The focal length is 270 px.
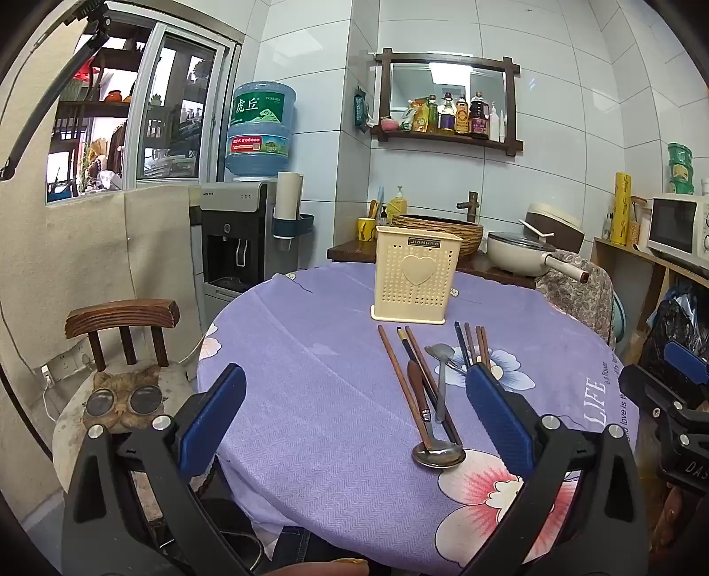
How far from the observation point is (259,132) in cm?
82.7

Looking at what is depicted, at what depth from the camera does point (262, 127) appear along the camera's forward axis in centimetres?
82.3

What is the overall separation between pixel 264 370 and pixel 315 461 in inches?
5.64

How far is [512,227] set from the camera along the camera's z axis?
3.872ft

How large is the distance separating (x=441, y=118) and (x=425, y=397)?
1.261m

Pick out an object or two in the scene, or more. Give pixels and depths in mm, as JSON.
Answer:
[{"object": "cream utensil holder", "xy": [416, 279], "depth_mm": 439}]

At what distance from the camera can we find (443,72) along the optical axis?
104.8 cm

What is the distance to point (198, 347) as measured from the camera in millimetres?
1056

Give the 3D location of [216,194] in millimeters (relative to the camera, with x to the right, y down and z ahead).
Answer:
(-512, -339, 877)

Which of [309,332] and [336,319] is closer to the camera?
[309,332]

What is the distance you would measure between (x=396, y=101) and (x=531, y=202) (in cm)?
86.9

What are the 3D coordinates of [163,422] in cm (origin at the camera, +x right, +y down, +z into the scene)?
(-5.8, 4.2, 6.1)

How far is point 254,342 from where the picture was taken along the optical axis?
363 mm

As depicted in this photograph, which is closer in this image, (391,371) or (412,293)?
(391,371)

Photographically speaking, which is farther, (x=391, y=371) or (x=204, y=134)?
(x=204, y=134)

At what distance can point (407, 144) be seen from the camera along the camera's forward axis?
4.072 feet

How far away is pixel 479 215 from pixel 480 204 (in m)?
0.056

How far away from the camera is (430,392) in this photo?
283 mm
